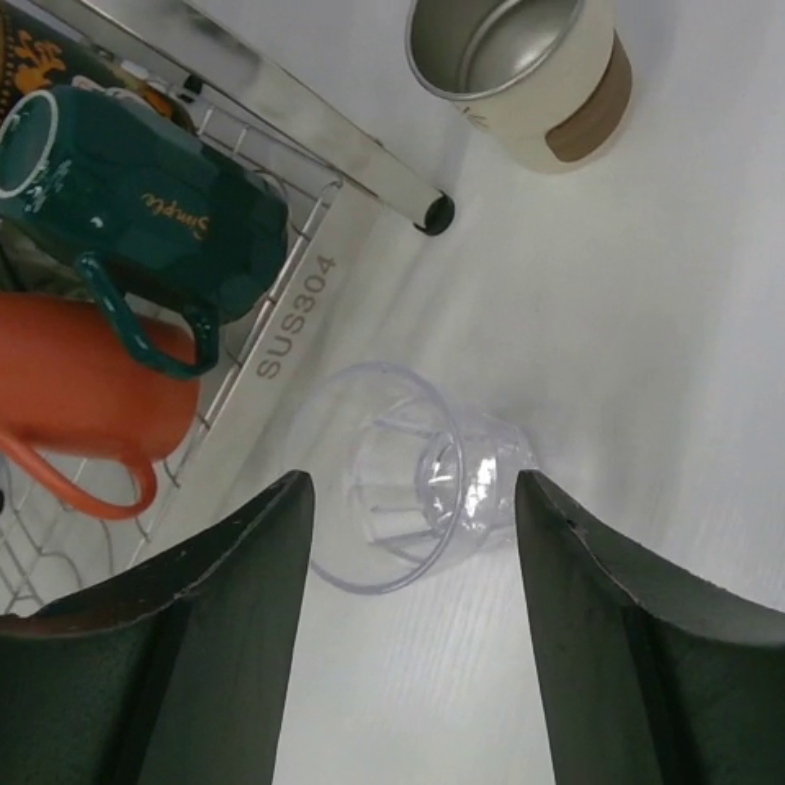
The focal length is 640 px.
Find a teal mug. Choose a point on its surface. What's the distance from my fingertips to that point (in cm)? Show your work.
Where the fingertips would meet: pixel (412, 485), depth: about 14.9 cm
Teal mug: pixel (157, 219), depth: about 26.9 cm
Ahead = object depth - fingertip depth = 26.9 - 14.9 = 12.0 cm
Right of the fingertips: about -11.1 cm
Down from the fingertips: about -9.5 cm
Total distance = sqrt(ahead^2 + right^2 + down^2) = sqrt(12.0^2 + (-11.1)^2 + (-9.5)^2) = 18.9 cm
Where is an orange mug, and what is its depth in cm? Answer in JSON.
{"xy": [30, 372], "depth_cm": 28.0}
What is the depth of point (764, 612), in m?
0.07
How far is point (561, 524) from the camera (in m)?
0.11
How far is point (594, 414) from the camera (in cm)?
28.2
